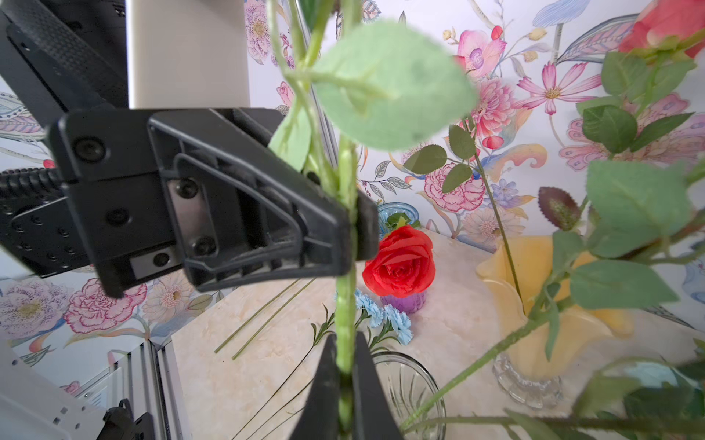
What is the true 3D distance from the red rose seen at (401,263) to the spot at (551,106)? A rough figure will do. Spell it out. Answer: Three hundred ninety-three millimetres.
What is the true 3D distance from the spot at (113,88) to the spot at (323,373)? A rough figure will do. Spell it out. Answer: One hundred fifty-eight millimetres.
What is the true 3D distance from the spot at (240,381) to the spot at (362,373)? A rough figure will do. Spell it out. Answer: Five hundred eighty-one millimetres.
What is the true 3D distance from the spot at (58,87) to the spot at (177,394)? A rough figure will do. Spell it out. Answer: Six hundred fifty millimetres.
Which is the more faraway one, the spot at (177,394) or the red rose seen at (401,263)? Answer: The spot at (177,394).
